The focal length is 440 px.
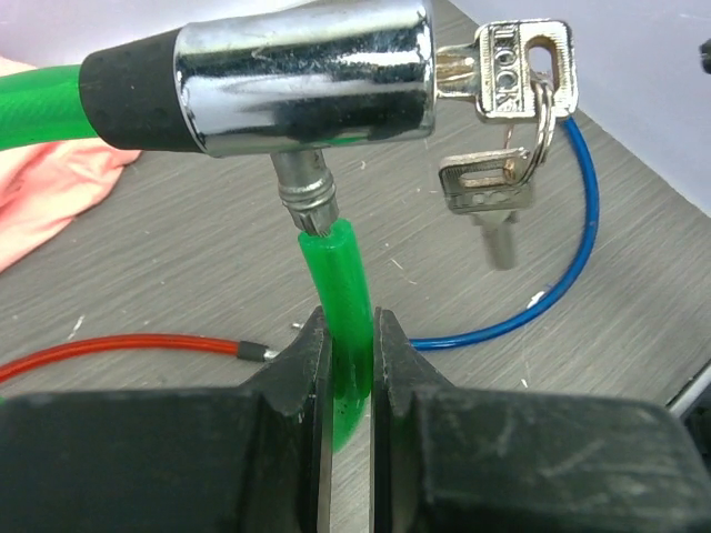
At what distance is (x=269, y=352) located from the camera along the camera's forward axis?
392 millimetres

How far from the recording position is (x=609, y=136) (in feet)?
1.952

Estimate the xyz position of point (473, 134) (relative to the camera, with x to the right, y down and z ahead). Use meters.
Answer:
(0.154, -0.174, 0.567)

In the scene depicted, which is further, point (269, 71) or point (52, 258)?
point (52, 258)

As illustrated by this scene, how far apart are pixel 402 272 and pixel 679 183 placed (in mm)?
425

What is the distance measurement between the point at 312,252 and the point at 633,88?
2.225 feet

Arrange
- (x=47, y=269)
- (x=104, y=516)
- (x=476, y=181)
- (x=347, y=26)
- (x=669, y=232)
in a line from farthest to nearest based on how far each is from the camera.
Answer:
(x=669, y=232), (x=47, y=269), (x=476, y=181), (x=347, y=26), (x=104, y=516)

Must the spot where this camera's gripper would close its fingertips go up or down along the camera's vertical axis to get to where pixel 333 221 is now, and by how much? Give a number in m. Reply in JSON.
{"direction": "up", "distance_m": 0.027}

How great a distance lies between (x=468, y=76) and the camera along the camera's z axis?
0.235ft

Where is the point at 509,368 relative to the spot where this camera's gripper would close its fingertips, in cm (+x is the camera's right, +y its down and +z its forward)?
(15.1, 8.0, 27.1)

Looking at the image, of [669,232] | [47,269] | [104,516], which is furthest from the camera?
[669,232]

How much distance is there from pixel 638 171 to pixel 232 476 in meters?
0.670

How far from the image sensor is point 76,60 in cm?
55.6

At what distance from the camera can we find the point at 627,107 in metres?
0.609

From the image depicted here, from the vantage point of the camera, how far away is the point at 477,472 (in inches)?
1.33

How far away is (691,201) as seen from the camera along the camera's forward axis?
55.9 cm

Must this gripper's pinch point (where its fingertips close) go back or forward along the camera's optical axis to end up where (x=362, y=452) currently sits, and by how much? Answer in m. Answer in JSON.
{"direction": "forward", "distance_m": 0.222}

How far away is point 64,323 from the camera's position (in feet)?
1.301

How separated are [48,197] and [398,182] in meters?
0.371

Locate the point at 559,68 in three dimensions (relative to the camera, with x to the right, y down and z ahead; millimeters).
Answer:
(33, -32, 70)

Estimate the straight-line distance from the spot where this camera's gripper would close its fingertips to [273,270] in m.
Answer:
0.306

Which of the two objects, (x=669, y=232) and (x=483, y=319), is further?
(x=669, y=232)

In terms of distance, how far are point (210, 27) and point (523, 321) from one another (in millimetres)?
427

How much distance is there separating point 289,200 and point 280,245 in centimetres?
37.9

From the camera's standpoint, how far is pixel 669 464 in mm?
32

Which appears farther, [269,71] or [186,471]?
[269,71]

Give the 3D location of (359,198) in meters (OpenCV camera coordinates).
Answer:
(0.004, -0.080, 0.499)
